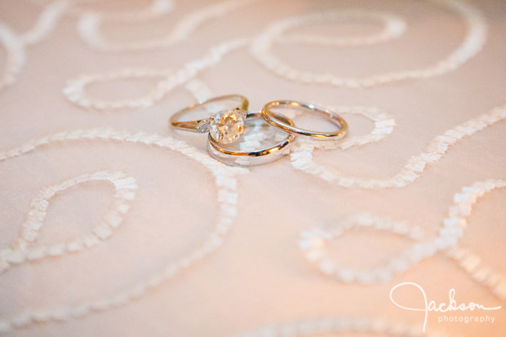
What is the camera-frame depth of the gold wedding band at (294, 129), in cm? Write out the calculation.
Edge pixels: (260, 111), (348, 128)
Actual size parallel to the image plane: about 2.1 cm
Size in pixels = sqrt((348 - 260)^2 + (128 - 111)^2) = 90 px
Focal length: about 670 px
Depth = focal length * actual size / size in pixels = 670 * 2.1 / 90 = 15.6 cm
